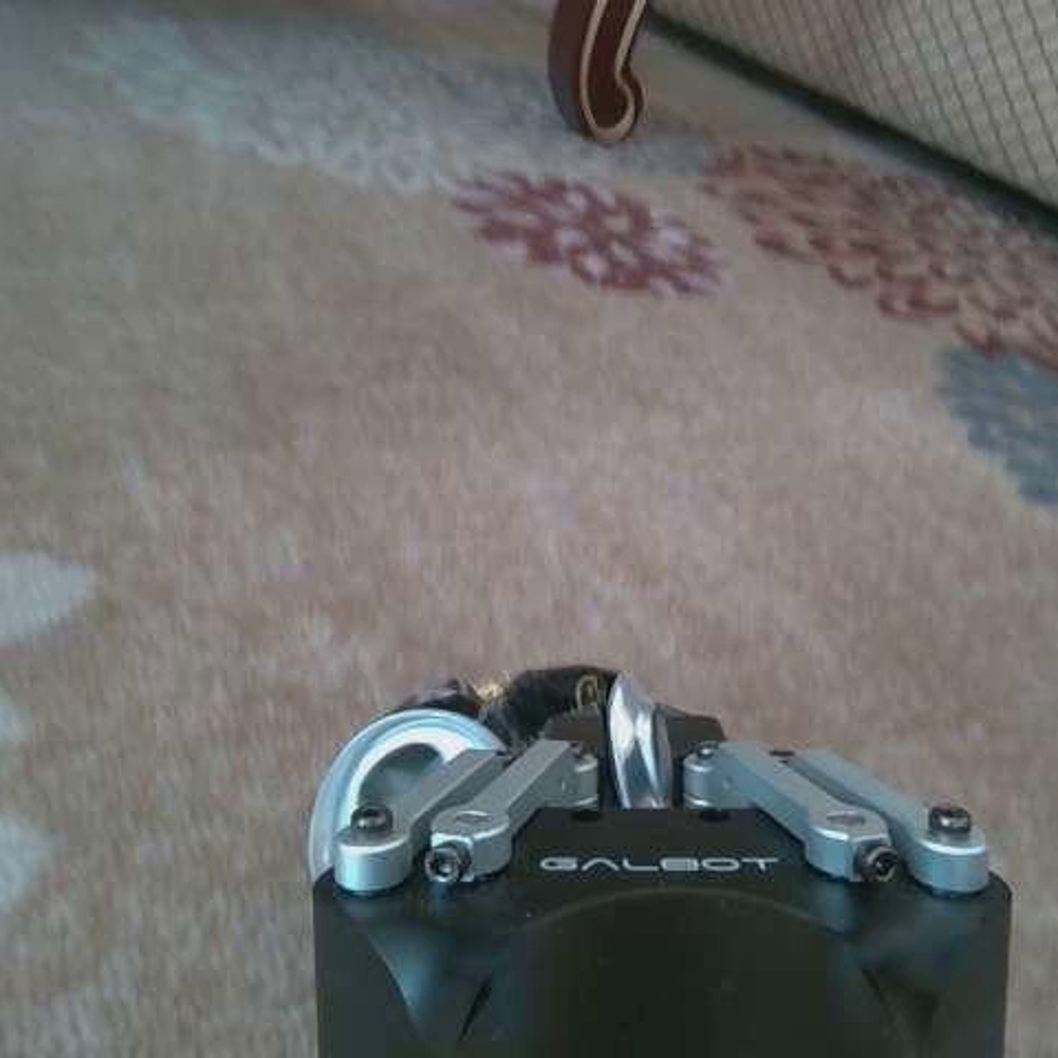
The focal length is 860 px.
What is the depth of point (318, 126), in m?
0.668
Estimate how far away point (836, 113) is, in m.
1.209
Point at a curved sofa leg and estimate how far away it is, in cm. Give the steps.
Position in the image: (600, 67)
Edges: (546, 68), (630, 71)
Apparent span = sqrt((630 - 546)^2 + (71 - 68)^2) = 84 px
Physical span: about 7.9 cm
Distance from the camera = focal length * physical span / apparent span = 860 * 7.9 / 84 = 80.9 cm
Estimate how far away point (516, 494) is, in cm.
37.0
